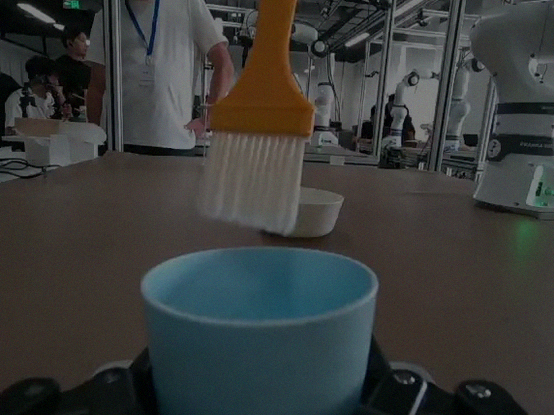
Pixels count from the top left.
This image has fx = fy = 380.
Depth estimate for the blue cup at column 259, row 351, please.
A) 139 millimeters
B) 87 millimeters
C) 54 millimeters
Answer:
B
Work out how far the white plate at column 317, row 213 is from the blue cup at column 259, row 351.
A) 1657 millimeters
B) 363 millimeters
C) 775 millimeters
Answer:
B
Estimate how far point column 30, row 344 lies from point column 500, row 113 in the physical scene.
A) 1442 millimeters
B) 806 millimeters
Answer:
B
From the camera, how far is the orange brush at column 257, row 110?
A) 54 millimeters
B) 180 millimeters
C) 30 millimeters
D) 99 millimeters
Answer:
B
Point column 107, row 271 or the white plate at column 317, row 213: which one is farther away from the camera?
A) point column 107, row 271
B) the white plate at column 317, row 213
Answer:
B
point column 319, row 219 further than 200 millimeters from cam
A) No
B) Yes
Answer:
B
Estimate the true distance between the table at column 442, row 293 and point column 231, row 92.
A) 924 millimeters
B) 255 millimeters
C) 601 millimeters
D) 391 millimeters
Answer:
B
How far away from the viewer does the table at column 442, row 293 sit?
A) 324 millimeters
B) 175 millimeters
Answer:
A
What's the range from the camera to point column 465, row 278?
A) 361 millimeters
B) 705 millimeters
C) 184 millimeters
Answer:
A
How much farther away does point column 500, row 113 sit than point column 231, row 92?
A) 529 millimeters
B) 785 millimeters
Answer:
A
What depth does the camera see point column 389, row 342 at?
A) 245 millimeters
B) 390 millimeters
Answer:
A
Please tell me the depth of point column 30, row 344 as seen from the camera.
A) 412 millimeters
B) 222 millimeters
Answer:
B
